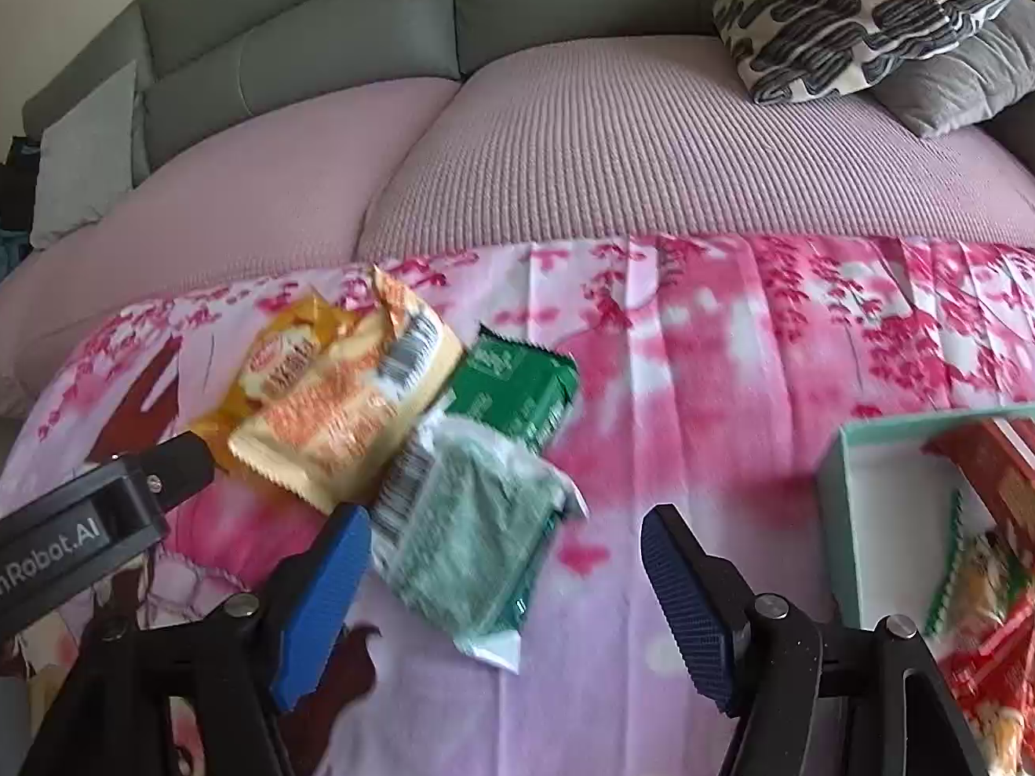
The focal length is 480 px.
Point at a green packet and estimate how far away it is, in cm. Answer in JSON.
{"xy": [520, 388], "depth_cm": 18.6}
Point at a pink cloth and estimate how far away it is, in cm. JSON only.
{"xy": [629, 133], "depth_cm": 33.8}
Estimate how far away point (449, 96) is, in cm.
67.0
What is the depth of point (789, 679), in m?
0.05
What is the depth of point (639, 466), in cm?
17.7
